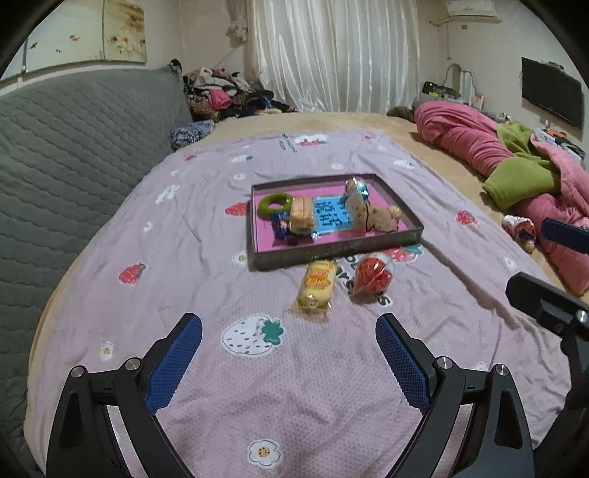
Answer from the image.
(1) What depth does the camera see the red wrapped ball at (372,276) at (centimetres)? Format: JSON
Solution: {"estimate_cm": 27.2}
(2) is the pale purple sheet at (183,228) behind the beige soft toy at (383,217) depth-wise
Format: JSON
Solution: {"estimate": true}
(3) Roughly how much farther back than the yellow snack packet at (317,285) is the shallow dark-rimmed tray at (333,253) (centimetres)? Format: JSON
Solution: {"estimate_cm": 7.1}
(4) the spot at (281,336) or the wrapped biscuit pack at (302,217) nearer to camera
Format: JSON
Solution: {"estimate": "spot at (281,336)"}
(5) If you measured straight from the red wrapped ball at (372,276) to the beige soft toy at (383,217) with a ruler, what would you get (centimetres)? Format: JSON
Solution: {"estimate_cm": 12.3}
